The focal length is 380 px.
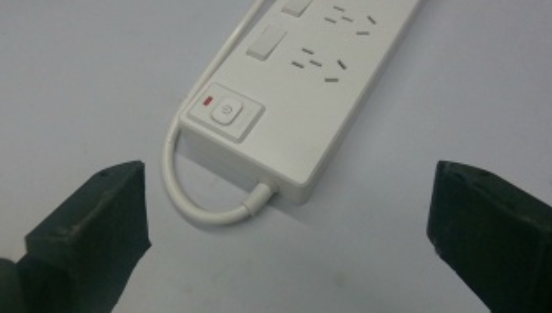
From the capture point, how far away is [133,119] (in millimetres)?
246

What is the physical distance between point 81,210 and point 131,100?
19.7 cm

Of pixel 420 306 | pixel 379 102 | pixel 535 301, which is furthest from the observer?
pixel 379 102

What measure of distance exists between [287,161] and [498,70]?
165mm

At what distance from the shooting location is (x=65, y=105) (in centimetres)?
25.1

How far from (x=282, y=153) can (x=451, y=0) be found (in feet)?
0.637

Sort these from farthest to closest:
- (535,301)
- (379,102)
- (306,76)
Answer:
1. (379,102)
2. (306,76)
3. (535,301)

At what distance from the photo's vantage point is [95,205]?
0.242 ft

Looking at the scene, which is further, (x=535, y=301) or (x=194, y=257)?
(x=194, y=257)

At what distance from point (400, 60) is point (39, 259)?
25.3cm

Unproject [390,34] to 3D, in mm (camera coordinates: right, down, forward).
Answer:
(72, -77, 244)

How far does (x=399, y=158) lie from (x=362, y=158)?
0.022m

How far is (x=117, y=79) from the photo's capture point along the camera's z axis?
26.2 cm

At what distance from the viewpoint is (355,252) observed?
0.204 meters

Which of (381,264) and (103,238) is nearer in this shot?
(103,238)

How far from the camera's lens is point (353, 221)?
0.695 ft

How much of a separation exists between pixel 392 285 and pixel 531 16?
0.743ft

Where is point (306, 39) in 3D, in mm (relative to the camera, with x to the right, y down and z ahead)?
(19, -74, 243)

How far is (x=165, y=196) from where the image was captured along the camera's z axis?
0.219 m

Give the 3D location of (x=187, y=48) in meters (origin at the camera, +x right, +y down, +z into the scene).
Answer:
(-0.065, -0.080, 0.276)

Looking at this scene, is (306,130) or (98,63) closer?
(306,130)

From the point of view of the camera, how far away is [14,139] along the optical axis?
0.238m

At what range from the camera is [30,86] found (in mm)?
260
